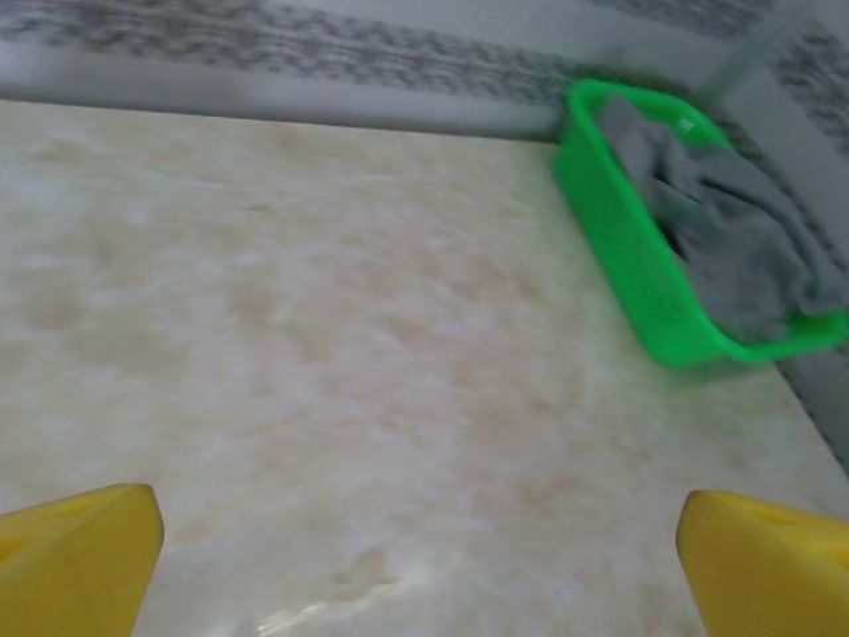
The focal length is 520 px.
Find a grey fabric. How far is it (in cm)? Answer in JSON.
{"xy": [759, 271], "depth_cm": 61.3}
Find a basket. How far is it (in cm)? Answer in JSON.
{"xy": [667, 317], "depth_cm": 51.6}
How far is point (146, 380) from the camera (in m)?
0.354
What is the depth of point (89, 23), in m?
0.411
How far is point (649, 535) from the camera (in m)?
0.450
